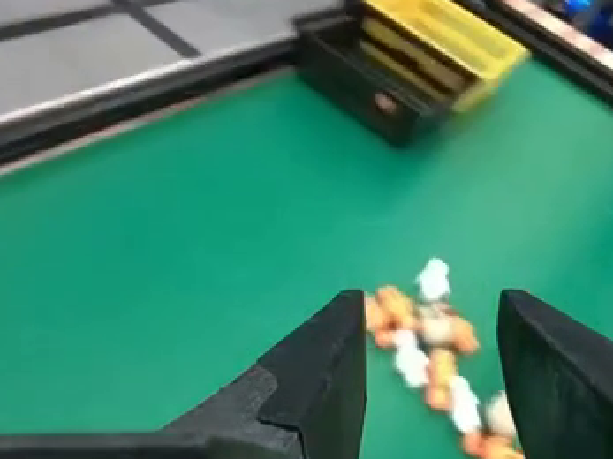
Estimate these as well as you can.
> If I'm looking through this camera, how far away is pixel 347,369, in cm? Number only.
8.0
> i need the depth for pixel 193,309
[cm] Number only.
34.4
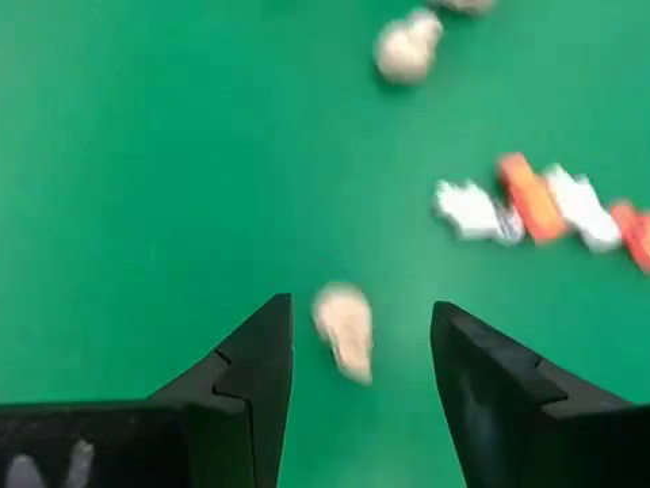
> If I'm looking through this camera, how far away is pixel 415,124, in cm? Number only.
21.5
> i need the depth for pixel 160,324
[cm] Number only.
18.6
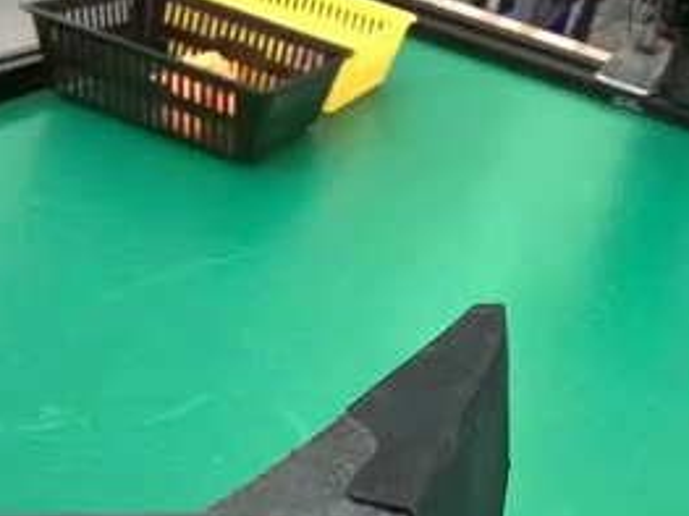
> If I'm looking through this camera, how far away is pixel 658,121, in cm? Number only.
68.6
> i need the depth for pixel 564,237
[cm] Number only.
48.4
